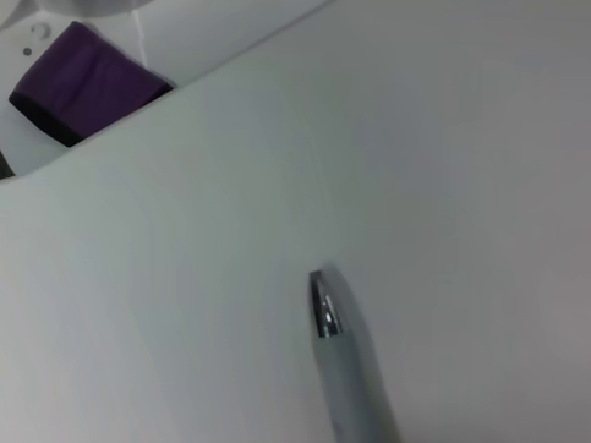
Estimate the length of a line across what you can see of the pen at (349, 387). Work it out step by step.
True size ~ 1.1 cm
Opposite edges: (324, 394), (364, 384)
Apparent size = sqrt((364 - 324)**2 + (394 - 384)**2) = 41 px
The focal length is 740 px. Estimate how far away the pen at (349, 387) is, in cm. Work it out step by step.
Depth = focal length * true size / apparent size = 740 * 1.1 / 41 = 19.9 cm
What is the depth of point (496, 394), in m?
0.19
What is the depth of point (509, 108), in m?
0.20
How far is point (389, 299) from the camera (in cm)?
19.5
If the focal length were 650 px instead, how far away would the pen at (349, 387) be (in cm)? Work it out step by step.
Depth = focal length * true size / apparent size = 650 * 1.1 / 41 = 17.4 cm
